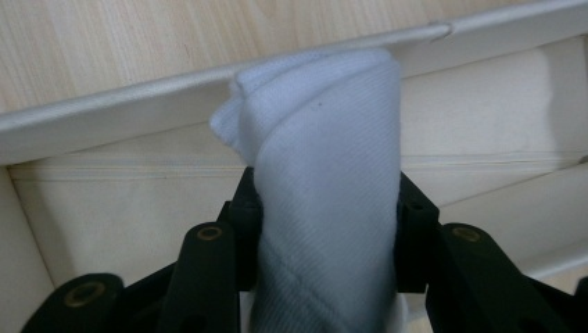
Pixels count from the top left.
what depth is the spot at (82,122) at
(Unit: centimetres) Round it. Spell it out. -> Eleven centimetres
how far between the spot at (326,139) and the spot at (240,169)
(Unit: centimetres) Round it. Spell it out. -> Thirteen centimetres
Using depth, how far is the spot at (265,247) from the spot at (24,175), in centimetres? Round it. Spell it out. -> Nineteen centimetres
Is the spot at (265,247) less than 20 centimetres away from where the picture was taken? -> Yes
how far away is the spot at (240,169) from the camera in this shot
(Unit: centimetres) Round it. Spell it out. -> Twenty centimetres
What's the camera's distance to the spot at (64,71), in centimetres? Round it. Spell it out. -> Eighteen centimetres
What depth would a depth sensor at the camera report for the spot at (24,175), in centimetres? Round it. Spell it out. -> Eighteen centimetres
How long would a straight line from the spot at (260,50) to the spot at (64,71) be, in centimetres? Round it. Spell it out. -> Twelve centimetres
